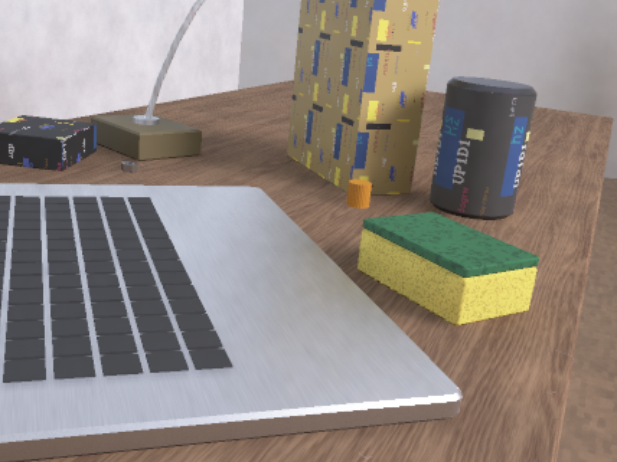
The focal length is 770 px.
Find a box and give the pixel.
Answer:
(365, 56)

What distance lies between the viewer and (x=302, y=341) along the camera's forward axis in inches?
14.13

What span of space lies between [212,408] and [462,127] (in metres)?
0.40

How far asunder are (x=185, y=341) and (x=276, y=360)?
0.04 metres

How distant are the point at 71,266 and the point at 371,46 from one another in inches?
13.23

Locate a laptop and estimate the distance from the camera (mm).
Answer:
(94, 315), 361 mm

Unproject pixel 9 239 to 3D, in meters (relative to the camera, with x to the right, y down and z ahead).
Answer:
(-0.176, 0.005, 0.451)

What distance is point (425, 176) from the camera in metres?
0.78

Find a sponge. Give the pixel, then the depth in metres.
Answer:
(447, 266), 0.423 metres

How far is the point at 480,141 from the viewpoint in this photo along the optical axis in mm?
622

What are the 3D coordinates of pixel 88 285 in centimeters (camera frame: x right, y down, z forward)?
(-11.4, 2.8, 39.5)

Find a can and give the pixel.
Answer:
(482,147)

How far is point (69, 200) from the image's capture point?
1.764ft

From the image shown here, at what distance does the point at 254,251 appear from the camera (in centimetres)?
47.5

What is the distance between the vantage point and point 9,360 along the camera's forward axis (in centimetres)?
31.5

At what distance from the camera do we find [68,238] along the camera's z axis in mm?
461

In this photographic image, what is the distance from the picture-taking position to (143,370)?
318mm
